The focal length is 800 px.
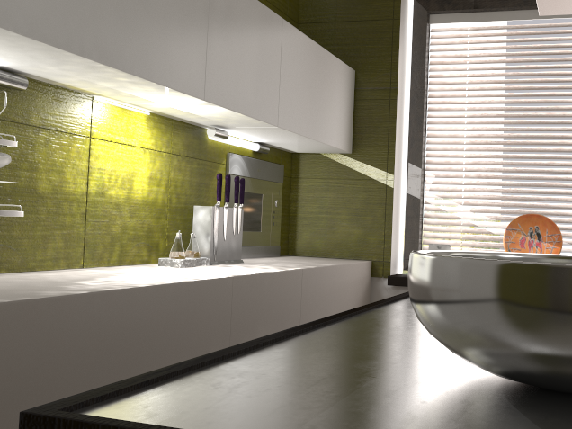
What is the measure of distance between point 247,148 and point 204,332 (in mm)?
1482

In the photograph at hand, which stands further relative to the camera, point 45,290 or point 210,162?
point 210,162

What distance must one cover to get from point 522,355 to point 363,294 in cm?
337

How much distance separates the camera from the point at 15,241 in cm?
221

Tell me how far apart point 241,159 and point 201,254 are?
70 centimetres

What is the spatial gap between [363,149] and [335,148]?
256mm

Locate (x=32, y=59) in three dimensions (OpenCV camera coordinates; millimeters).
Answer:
(-626, -383, 1970)

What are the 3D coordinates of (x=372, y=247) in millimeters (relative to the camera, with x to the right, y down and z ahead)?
(443, 169, 4070)

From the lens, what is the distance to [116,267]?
2.64 m

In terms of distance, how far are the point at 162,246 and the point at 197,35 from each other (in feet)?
2.87

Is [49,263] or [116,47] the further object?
[49,263]

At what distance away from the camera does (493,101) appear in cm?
408

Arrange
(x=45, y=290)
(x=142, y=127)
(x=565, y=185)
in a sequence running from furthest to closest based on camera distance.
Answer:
(x=565, y=185) > (x=142, y=127) > (x=45, y=290)

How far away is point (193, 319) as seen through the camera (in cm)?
223

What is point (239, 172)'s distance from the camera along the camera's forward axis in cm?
357

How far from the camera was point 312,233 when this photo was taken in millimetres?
4188

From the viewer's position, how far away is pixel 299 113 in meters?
3.34

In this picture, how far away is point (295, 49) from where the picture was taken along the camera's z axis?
3.27 metres

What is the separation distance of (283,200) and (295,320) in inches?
48.4

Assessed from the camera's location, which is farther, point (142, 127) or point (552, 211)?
point (552, 211)

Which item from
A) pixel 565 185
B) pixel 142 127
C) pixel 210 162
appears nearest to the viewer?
pixel 142 127

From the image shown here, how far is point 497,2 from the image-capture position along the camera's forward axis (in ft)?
13.2

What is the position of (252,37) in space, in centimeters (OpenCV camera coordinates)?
(-12, -64, 285)
